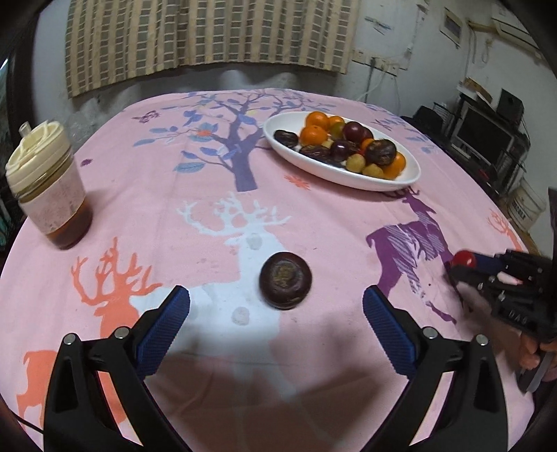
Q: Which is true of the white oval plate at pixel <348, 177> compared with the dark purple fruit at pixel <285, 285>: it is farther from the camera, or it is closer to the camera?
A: farther
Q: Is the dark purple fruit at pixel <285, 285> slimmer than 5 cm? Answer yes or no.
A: yes
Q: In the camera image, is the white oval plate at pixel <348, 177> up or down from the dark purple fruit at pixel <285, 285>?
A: up
